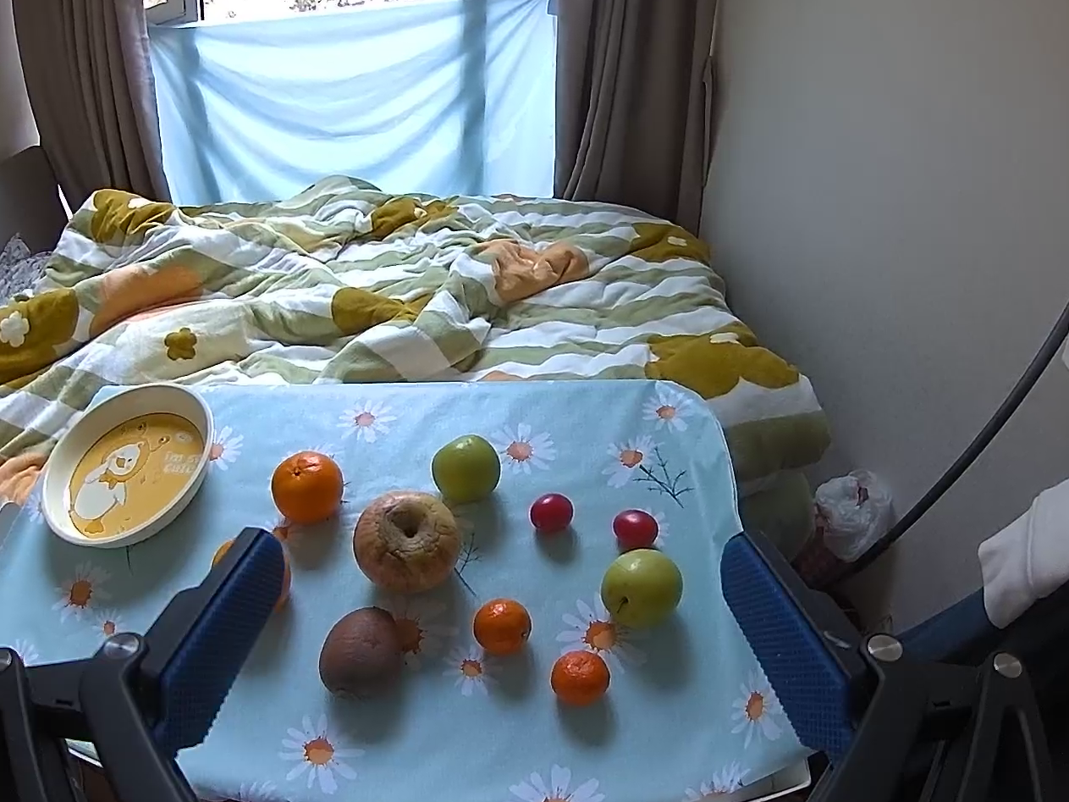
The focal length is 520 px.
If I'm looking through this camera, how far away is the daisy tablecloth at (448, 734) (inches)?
About 10.6 inches from the camera.
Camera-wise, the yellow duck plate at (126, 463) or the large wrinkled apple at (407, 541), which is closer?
I'd say the large wrinkled apple.
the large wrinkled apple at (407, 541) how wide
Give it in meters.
Roughly 0.070 meters.
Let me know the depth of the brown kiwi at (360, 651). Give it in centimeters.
Looks like 27.8 centimeters.
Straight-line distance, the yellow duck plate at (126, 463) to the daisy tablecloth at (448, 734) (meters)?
Roughly 0.388 meters in a straight line.
